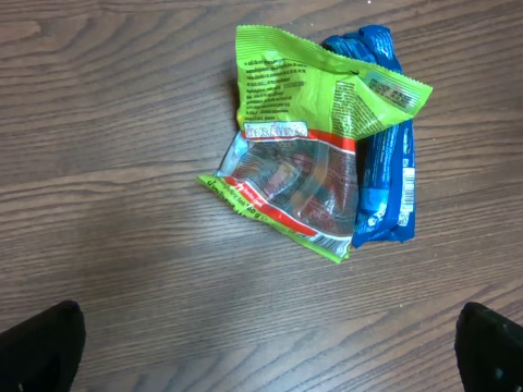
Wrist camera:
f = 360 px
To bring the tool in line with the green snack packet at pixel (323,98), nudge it right.
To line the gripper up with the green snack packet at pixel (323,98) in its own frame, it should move 4.0cm to the right and 2.6cm up.
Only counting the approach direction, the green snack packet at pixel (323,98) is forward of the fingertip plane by 18.1cm.
